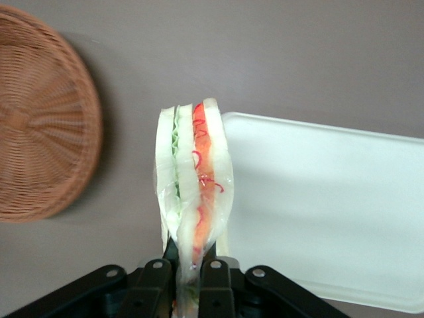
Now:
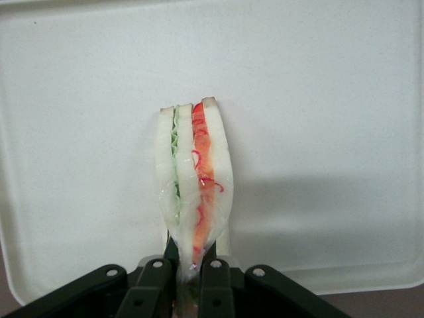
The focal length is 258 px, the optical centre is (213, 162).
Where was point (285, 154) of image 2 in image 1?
[367, 226]
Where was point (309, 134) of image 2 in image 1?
[384, 219]
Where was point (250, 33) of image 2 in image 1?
[368, 158]
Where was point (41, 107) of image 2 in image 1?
[240, 168]
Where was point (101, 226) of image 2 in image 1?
[253, 239]
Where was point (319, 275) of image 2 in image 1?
[365, 293]
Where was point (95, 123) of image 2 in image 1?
[268, 184]
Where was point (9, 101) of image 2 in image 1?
hidden
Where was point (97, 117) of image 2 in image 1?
[269, 181]
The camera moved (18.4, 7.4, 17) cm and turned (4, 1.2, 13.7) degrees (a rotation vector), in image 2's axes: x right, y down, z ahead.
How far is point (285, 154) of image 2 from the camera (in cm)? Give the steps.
In image 1: (367, 226)
Lens distortion: small
With the camera's turn undone = (367, 226) rotated by (-4, -1.2, -13.7) degrees = (375, 206)
Shift in x = 375 − 285 = 90 px
Pixels from centre = 375 − 213 = 162 px
Depth = (focal length × move right − pixels from centre × move ahead) / shift = (258 × 18.4 − 162 × 17) / 90 = (4747.2 − 2754) / 90 = 1993.2 / 90 = 22.1 cm
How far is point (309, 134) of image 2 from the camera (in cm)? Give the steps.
In image 1: (384, 219)
Lens distortion: small
With the camera's turn undone = (384, 219) rotated by (-4, -1.2, -13.7) degrees = (389, 195)
Shift in x = 389 − 309 = 80 px
Pixels from centre = 389 − 213 = 176 px
Depth = (focal length × move right − pixels from centre × move ahead) / shift = (258 × 18.4 − 176 × 17) / 80 = (4747.2 − 2992) / 80 = 1755.2 / 80 = 21.9 cm
